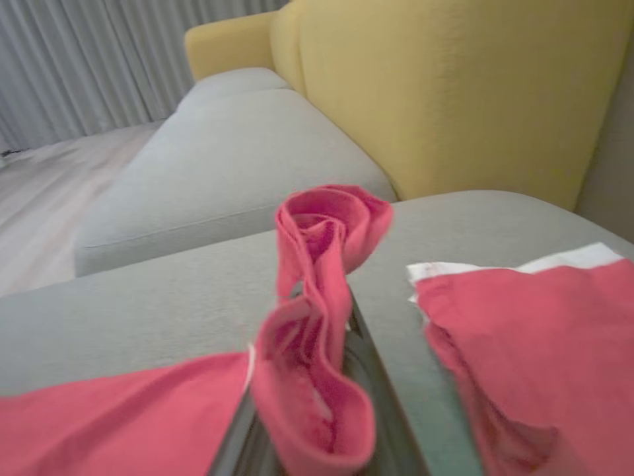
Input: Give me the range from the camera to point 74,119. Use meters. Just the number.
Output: 3.11
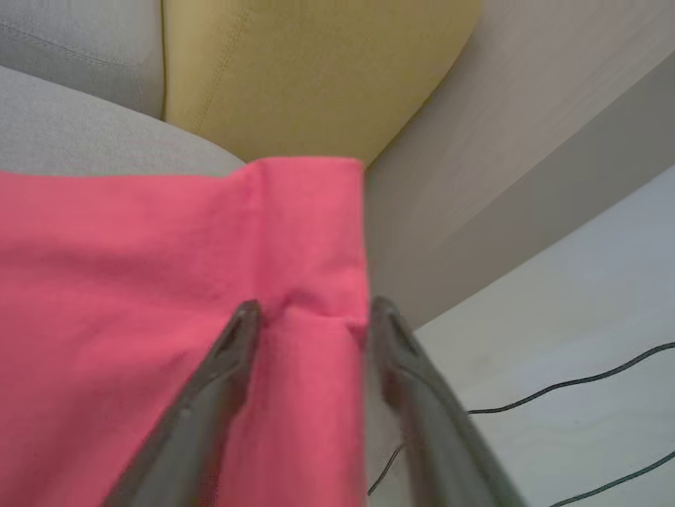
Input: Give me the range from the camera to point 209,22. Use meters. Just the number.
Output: 0.40
